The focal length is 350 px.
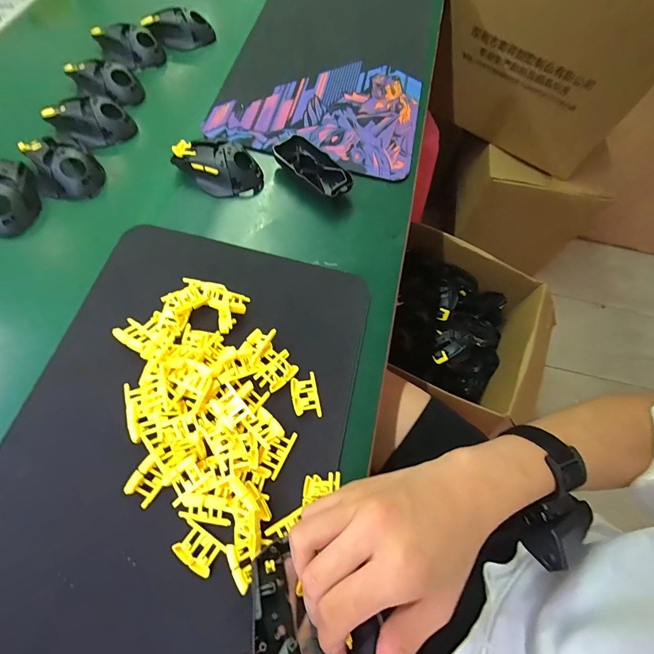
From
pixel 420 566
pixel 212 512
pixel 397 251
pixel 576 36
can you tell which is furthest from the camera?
pixel 576 36

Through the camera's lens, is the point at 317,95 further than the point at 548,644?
Yes

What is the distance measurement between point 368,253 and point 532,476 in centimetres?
28.3

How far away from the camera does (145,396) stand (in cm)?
32.4

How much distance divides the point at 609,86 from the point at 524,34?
28.1 cm

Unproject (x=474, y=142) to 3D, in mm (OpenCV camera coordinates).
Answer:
(456, -570, 1080)

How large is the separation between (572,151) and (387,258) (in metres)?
0.956

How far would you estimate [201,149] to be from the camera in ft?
1.447

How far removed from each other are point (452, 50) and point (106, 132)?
0.880 metres

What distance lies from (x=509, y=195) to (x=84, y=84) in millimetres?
1119

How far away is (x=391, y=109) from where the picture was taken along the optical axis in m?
0.544

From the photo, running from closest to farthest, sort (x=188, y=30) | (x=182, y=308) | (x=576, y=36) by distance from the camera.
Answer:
(x=182, y=308), (x=188, y=30), (x=576, y=36)

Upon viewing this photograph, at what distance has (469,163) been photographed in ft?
3.760

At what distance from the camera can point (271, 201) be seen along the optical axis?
0.459 metres

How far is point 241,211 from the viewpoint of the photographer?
453 mm

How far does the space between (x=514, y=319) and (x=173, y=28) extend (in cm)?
95.5

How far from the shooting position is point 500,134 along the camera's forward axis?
1045 millimetres

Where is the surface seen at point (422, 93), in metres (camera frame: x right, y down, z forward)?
(0.155, -0.377, 0.566)

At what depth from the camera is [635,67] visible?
0.685m

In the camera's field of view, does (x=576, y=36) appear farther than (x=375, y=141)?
Yes

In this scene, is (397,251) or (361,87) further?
(361,87)

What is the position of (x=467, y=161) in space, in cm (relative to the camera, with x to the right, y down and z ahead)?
(46.0, -54.1, 114.1)

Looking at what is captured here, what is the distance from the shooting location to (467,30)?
0.846 m
